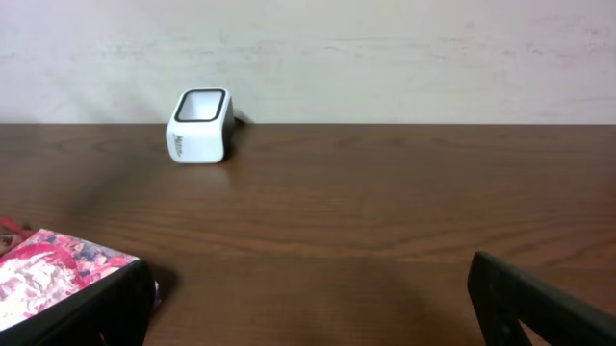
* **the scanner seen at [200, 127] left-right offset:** Left by 15.7 cm
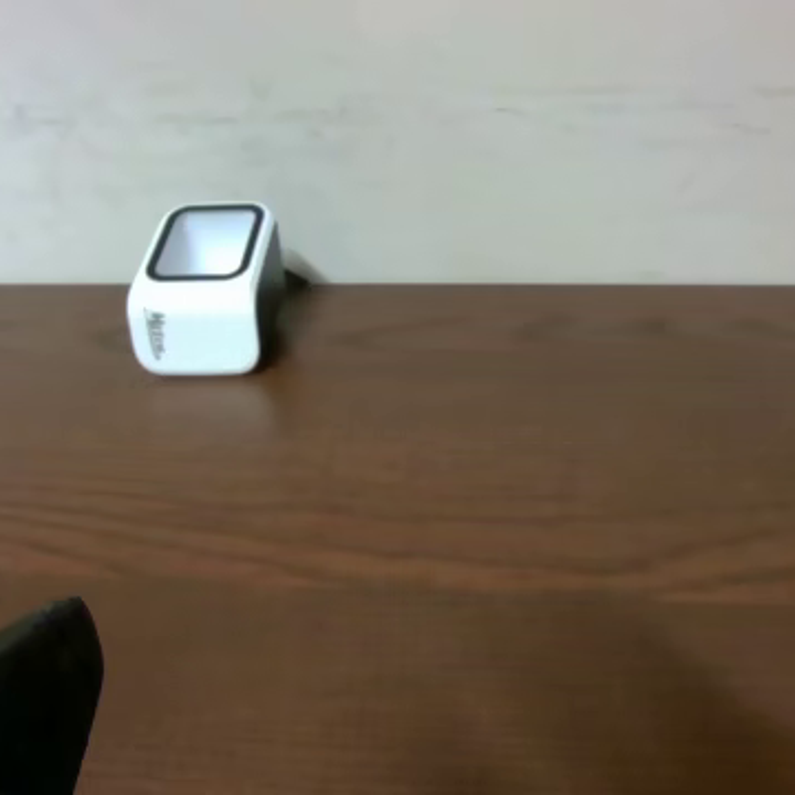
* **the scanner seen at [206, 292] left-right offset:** Left by 15.7 cm
